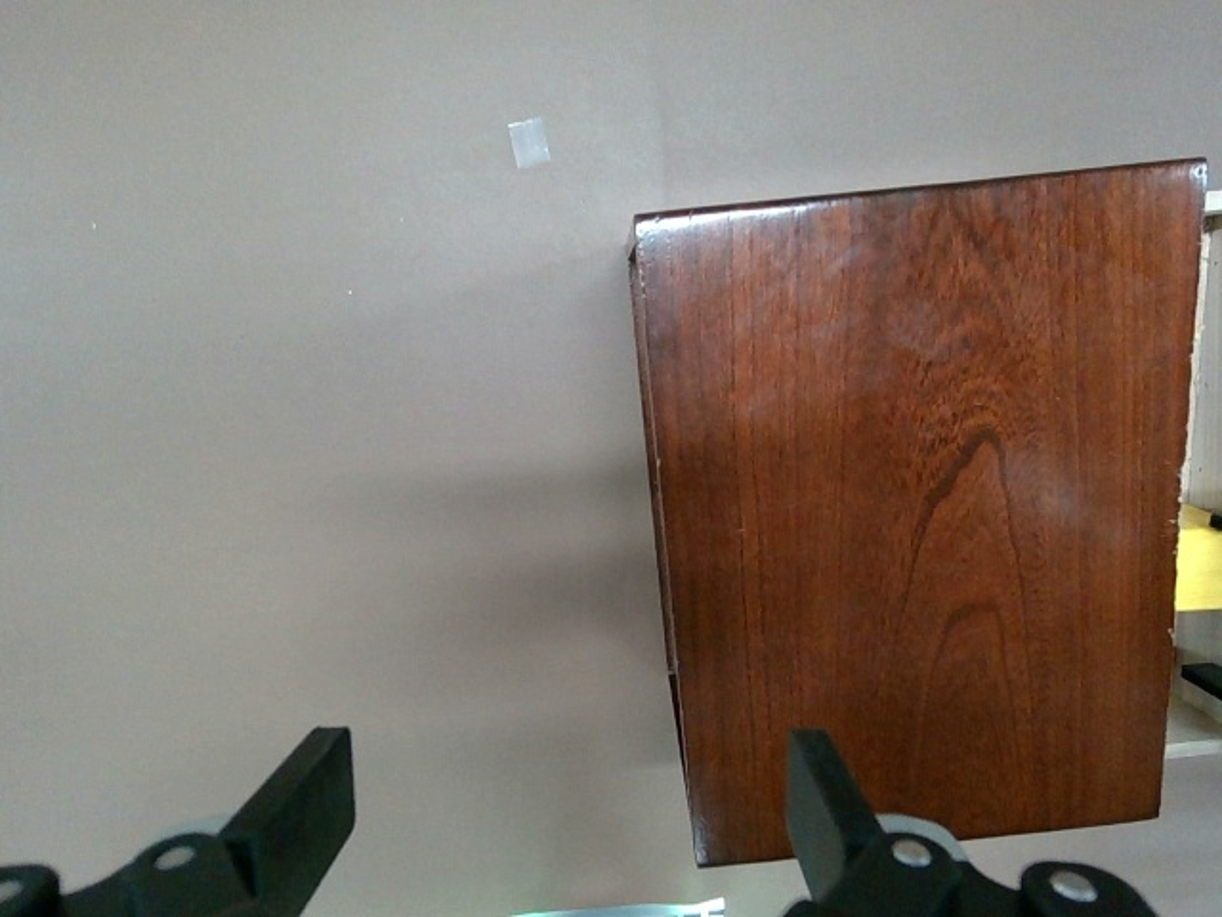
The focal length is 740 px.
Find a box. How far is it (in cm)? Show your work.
Position in the image: (915, 497)
Edge pixels: (657, 541), (1179, 490)
Size in pixels = √((1179 − 657)² + (541 − 490)²) = 524 px
Real size ≈ 25.6 cm
Distance from the camera = focal length × real size ÷ size in pixels = 740 × 25.6 ÷ 524 = 36.2 cm
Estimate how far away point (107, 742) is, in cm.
60.7
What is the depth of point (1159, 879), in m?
0.66
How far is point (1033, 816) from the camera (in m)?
0.40
